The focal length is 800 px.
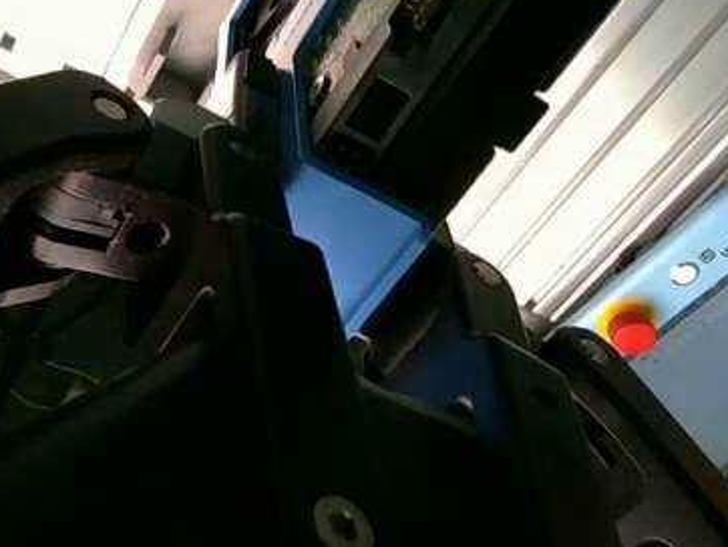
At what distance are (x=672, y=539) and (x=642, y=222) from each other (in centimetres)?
47.8

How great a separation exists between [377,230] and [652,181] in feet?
1.497

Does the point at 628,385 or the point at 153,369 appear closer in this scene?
the point at 153,369

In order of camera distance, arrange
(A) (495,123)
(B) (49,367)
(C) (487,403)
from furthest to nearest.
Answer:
(B) (49,367), (A) (495,123), (C) (487,403)

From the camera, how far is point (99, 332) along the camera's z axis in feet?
5.066

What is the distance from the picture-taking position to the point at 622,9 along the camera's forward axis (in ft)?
1.543

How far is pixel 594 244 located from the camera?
56.8 centimetres

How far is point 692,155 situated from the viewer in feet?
1.747

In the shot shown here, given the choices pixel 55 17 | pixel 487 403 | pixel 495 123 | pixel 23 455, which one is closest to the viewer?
pixel 23 455

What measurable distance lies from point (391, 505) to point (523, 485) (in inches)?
0.83

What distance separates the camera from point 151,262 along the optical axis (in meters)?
0.111

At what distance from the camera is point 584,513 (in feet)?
0.293

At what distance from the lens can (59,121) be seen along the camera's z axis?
0.096 meters

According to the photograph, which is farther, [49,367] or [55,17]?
[49,367]

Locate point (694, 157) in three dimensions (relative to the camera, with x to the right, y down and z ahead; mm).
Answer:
(211, -75, 533)

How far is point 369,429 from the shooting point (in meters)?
0.079

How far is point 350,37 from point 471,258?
0.044 m

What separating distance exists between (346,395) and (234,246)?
23mm

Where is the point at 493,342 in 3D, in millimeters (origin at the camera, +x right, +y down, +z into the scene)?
(17, 9, 110)

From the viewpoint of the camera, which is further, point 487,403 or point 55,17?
point 55,17

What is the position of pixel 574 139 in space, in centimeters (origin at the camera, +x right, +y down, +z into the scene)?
(13.2, -8.6, 51.9)

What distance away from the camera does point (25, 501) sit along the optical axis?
0.062 m

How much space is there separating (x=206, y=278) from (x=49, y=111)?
0.030 meters
